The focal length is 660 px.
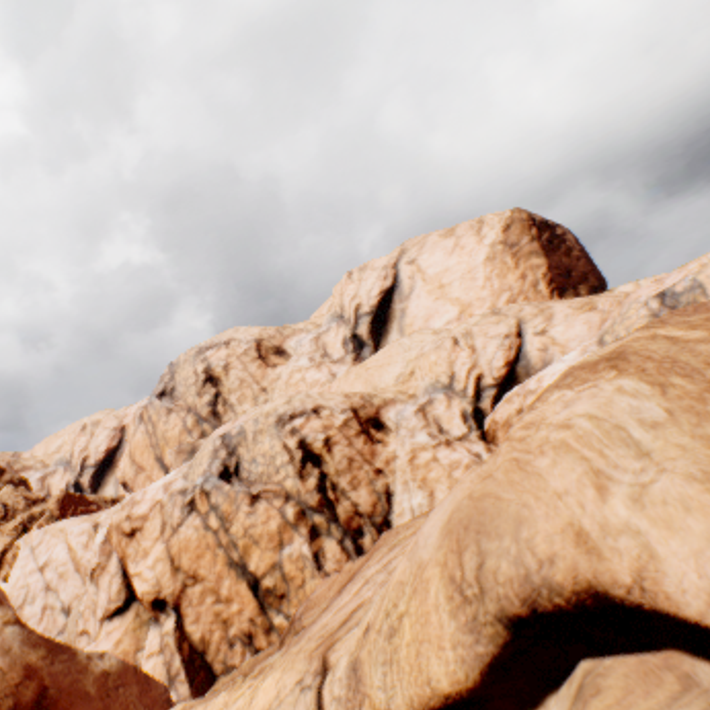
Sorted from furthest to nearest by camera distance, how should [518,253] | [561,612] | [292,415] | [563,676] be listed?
[518,253]
[292,415]
[563,676]
[561,612]

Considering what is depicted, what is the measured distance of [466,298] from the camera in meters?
77.3

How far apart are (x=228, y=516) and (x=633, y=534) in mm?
36869

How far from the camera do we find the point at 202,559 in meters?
42.4

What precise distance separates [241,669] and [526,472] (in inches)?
585

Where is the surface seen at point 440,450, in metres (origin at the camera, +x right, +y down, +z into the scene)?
(5.02, 5.95, 45.50)

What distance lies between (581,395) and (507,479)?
1.46 meters

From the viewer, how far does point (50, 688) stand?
2010 centimetres

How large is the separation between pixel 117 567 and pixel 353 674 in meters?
42.5

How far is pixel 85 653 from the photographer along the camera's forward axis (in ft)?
74.3

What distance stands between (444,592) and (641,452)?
3101 mm

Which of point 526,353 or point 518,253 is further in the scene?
point 518,253

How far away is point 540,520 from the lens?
8.82m

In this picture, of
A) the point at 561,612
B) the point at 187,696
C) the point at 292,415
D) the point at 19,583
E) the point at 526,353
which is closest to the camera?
the point at 561,612

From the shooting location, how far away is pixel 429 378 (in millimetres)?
50446

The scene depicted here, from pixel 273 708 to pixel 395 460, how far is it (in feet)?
109

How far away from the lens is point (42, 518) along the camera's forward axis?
65101 mm

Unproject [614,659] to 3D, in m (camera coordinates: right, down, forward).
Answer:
(2.90, 3.50, 8.87)

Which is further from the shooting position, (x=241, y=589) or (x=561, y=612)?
(x=241, y=589)

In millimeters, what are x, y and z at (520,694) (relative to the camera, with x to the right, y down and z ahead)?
(1947, 4233, 9431)

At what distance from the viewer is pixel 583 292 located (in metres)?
77.9

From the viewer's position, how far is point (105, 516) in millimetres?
58474

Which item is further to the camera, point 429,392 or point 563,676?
point 429,392
